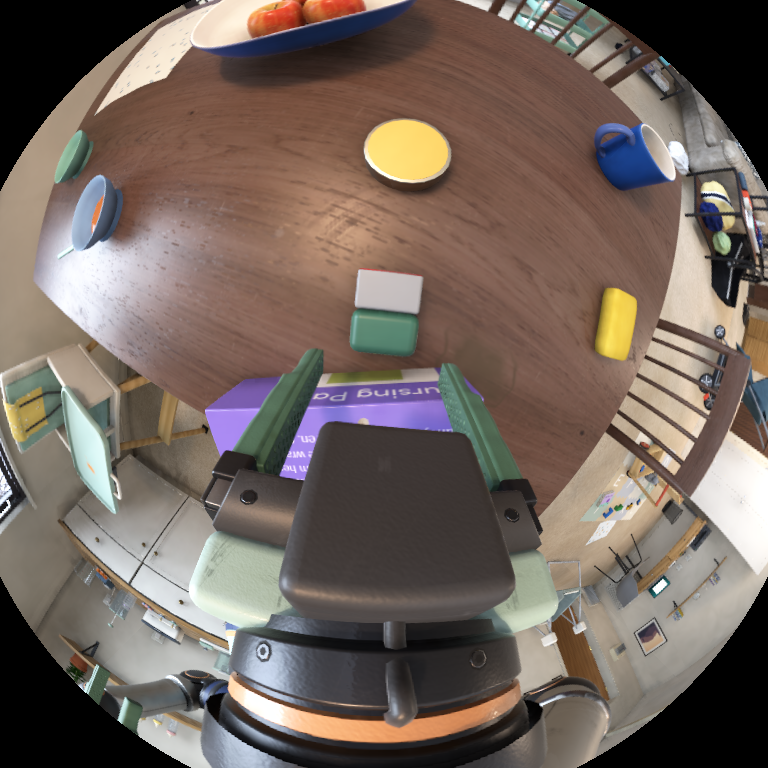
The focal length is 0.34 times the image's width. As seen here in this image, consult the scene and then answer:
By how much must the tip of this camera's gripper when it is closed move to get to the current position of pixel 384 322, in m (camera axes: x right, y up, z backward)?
(0.002, 0.041, -0.047)

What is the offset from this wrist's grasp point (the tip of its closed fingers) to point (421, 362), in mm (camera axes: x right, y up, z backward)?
(40, 11, -97)

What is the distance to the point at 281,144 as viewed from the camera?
178 millimetres

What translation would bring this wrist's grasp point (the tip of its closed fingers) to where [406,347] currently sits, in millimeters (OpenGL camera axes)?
(21, 21, -55)

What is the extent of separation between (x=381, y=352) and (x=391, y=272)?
7.0 cm

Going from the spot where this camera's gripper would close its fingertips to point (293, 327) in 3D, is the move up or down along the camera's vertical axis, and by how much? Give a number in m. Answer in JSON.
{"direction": "up", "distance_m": 0.047}

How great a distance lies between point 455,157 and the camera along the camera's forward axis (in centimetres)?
18.9

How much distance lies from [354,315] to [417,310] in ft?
0.178

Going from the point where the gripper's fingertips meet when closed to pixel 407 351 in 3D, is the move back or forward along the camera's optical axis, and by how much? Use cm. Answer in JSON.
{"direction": "forward", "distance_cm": 5.7}

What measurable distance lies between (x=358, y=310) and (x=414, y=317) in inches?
1.92

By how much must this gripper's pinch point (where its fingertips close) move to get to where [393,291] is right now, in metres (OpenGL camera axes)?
(0.009, 0.067, -0.040)

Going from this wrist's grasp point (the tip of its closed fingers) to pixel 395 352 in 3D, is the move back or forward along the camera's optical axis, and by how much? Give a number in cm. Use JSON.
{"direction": "forward", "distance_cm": 5.7}

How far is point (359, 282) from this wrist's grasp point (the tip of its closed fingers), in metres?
0.085

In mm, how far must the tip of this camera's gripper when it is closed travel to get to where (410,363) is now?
101

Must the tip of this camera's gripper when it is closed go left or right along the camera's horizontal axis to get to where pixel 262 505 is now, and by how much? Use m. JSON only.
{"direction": "left", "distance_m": 0.028}

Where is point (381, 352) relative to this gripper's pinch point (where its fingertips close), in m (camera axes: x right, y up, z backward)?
(-0.001, 0.017, -0.058)

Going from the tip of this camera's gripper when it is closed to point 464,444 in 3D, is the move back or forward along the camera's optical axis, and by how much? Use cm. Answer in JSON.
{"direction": "back", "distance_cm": 12.0}

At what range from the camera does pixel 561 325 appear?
0.823ft

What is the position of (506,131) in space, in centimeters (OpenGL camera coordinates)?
(14.1, 29.0, -17.0)

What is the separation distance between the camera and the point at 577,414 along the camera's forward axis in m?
0.292
